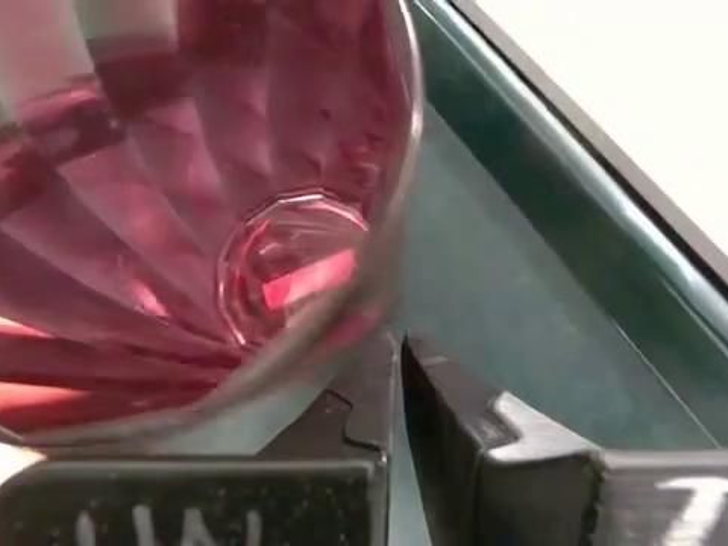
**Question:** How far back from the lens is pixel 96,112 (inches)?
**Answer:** ~7 inches

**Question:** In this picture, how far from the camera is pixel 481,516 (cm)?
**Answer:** ~6 centimetres

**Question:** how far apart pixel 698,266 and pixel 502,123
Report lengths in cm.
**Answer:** ~7 centimetres

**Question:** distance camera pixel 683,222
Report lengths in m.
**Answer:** ~0.15 metres

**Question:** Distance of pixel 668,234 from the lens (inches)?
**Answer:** ~6 inches

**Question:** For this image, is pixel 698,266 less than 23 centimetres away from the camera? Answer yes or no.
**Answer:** Yes

